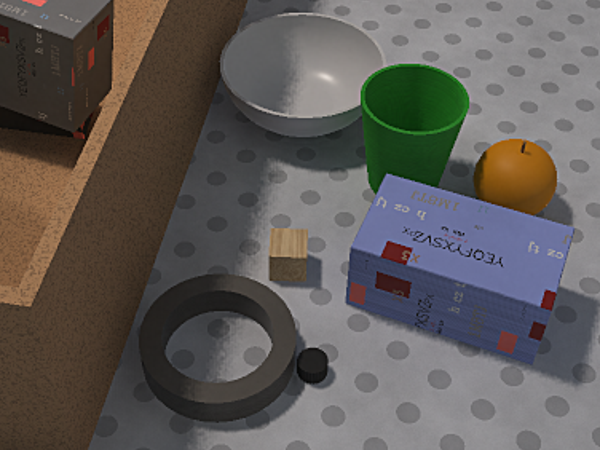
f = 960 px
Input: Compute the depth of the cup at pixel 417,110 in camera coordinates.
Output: Somewhere near 76.6 centimetres.
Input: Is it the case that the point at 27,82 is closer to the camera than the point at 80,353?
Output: no
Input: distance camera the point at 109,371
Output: Approximately 63.5 centimetres.
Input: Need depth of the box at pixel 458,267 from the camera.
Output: The camera is 63.8 centimetres from the box at pixel 458,267.
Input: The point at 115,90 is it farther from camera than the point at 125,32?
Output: no
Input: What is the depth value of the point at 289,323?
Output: It's roughly 65.2 centimetres from the lens.
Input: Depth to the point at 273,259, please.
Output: The depth is 68.9 centimetres.
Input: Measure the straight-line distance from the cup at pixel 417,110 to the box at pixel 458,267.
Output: roughly 17.6 centimetres
